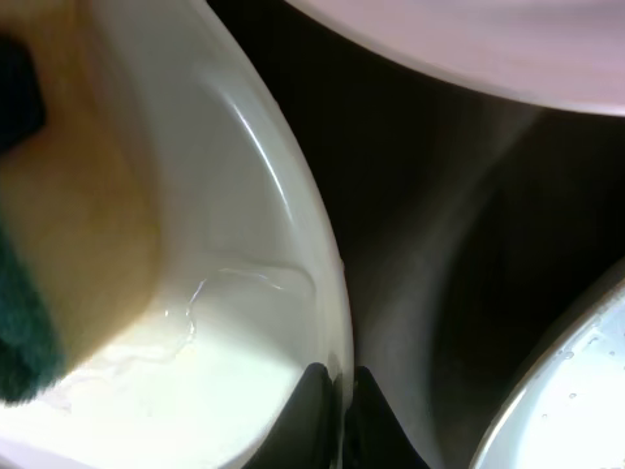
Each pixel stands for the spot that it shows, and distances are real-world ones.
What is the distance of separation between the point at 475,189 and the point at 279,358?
0.059 metres

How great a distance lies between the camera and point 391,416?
6.9 centimetres

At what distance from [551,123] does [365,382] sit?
0.195ft

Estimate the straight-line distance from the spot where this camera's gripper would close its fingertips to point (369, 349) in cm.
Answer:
1.1

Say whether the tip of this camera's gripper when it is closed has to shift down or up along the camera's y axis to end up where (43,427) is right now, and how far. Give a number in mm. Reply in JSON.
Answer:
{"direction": "down", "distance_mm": 26}

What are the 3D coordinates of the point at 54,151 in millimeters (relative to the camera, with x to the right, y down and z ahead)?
(-52, -17, 89)

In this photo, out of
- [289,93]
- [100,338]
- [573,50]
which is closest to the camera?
[573,50]

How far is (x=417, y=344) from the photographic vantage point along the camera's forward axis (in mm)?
95

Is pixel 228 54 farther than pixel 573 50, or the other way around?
pixel 228 54

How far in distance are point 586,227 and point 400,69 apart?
0.152 ft

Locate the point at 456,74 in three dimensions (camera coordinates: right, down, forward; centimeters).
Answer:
(2.4, -2.7, 7.0)

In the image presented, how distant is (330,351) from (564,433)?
57 millimetres

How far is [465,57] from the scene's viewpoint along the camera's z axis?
0.222 ft

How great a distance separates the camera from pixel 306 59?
0.081 meters

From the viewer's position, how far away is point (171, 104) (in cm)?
9.2

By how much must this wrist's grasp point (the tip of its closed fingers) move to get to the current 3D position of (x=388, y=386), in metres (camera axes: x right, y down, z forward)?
(0.013, 0.002, 0.007)

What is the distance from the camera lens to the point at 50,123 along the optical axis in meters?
0.087

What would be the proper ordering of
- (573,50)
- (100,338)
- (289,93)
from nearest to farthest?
(573,50) < (289,93) < (100,338)

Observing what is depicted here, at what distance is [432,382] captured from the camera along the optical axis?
98mm

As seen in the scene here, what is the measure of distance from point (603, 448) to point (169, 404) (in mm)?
109

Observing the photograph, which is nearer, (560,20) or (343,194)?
(560,20)

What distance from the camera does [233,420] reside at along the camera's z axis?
11.3cm

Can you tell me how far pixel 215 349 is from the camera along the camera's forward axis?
0.107 metres

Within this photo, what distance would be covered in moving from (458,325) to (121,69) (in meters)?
0.091

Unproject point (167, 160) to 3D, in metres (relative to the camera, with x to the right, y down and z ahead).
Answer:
(-0.032, -0.016, 0.096)

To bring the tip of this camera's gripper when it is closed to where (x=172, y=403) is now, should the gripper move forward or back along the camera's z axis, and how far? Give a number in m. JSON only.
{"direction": "forward", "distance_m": 0.023}

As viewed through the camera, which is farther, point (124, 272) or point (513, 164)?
point (124, 272)
